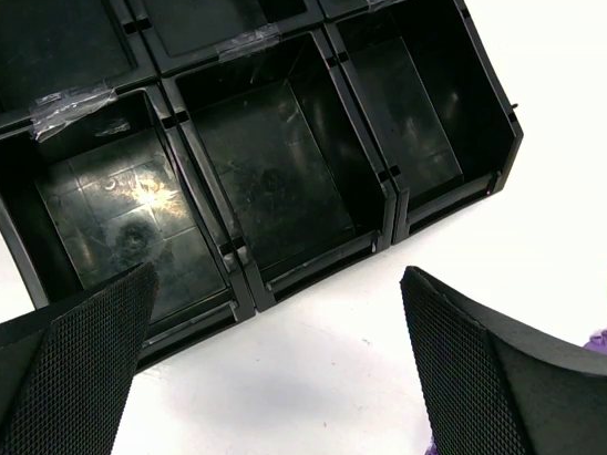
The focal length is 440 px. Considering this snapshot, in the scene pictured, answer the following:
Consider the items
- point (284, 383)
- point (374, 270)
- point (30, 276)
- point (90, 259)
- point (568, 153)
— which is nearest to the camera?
point (30, 276)

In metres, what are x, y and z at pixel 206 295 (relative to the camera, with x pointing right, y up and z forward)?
(-0.078, -0.054, 0.347)

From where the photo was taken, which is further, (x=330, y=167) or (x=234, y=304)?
(x=330, y=167)

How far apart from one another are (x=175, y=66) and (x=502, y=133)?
253 millimetres

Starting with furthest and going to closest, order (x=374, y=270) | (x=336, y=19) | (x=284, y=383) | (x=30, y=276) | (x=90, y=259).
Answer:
1. (x=374, y=270)
2. (x=284, y=383)
3. (x=90, y=259)
4. (x=336, y=19)
5. (x=30, y=276)

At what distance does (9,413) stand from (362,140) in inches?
10.45

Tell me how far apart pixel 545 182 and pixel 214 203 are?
1.108 ft

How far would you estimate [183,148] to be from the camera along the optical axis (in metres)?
0.276

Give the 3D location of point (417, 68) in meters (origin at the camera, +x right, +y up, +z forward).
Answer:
(0.106, 0.149, 0.403)

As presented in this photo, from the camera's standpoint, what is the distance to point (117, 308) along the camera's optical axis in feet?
0.390

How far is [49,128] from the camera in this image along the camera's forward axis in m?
0.251

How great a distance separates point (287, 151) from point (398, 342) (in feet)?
0.636

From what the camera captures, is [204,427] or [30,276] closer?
[30,276]

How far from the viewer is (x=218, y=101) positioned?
35.8 centimetres

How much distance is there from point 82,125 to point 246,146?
128mm

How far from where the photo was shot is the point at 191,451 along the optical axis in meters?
0.339

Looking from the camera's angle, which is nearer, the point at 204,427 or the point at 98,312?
the point at 98,312

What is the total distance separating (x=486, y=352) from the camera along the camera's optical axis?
0.086 metres

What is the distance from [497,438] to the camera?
0.081 meters

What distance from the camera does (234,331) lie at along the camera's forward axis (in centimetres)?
35.2

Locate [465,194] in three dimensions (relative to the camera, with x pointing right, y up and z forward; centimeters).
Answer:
(13.7, 2.8, 36.9)

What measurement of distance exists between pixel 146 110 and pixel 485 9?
347 millimetres

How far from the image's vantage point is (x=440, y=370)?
0.112 meters
